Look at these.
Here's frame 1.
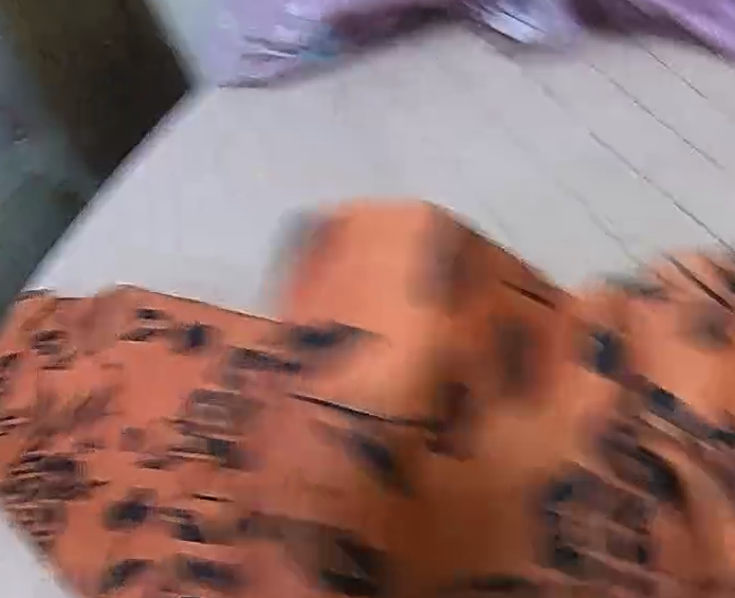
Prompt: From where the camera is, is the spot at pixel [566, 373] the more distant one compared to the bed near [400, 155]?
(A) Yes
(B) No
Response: B

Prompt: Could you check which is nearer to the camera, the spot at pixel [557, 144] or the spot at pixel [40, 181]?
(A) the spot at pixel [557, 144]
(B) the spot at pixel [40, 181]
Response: A

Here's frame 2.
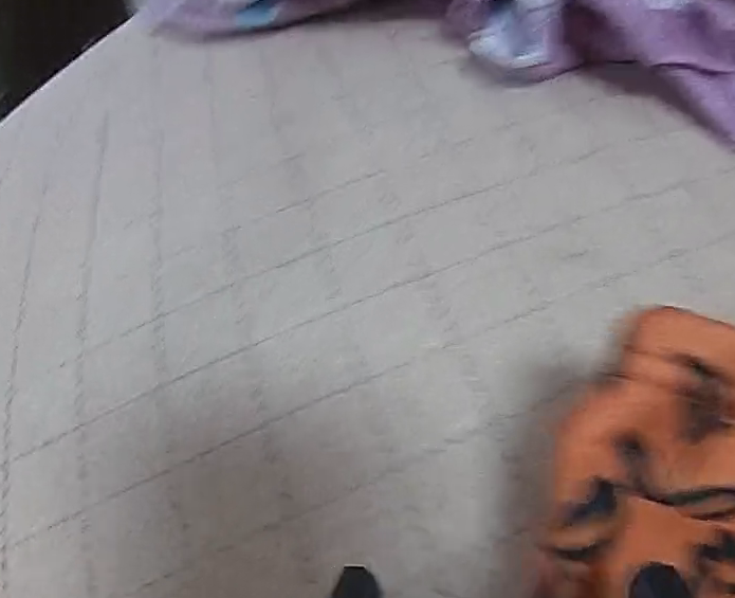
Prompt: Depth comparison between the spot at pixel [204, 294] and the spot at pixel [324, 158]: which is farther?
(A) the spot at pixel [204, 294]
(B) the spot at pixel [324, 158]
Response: B

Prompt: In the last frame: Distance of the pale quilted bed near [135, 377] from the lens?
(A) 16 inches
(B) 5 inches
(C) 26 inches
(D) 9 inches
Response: D

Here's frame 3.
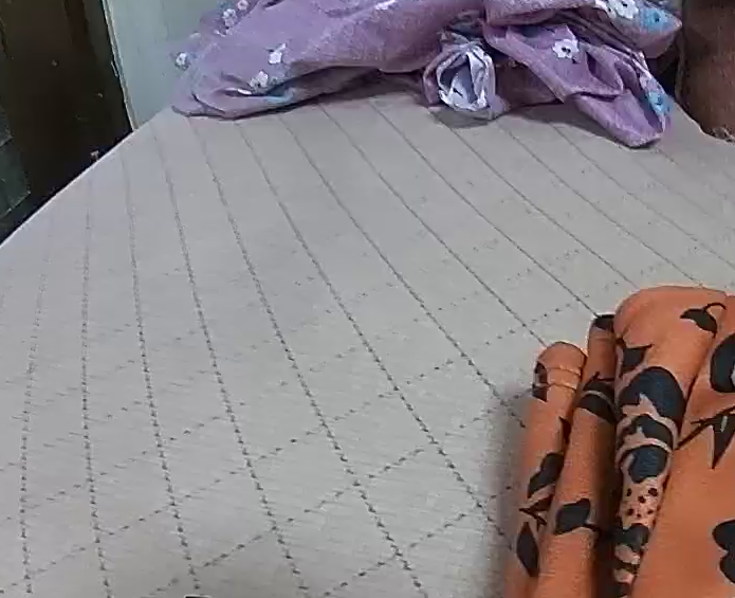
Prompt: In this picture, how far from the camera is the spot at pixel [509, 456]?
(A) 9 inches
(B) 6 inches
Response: A

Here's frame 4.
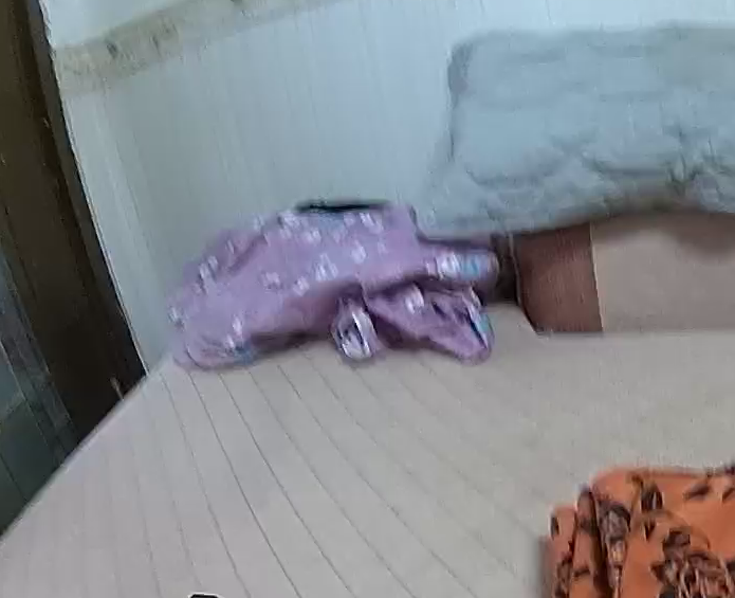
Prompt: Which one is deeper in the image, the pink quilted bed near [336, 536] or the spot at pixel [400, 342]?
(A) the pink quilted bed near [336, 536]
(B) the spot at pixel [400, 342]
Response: B

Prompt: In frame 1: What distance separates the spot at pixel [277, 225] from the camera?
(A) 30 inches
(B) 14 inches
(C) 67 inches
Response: B

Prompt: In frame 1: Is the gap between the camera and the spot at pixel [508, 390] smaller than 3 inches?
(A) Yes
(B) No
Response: B

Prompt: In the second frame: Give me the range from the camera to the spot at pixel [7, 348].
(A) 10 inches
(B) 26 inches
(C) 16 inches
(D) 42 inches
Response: A

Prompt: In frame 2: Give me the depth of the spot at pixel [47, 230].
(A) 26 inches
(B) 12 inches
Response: B

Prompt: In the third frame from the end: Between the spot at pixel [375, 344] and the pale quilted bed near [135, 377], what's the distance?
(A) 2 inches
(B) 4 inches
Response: B

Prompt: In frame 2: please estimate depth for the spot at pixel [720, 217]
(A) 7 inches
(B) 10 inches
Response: B

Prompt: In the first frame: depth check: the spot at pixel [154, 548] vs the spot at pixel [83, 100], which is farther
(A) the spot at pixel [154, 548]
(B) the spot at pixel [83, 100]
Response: B

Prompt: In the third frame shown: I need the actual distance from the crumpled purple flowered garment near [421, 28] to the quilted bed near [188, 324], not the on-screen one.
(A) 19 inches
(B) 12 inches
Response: B

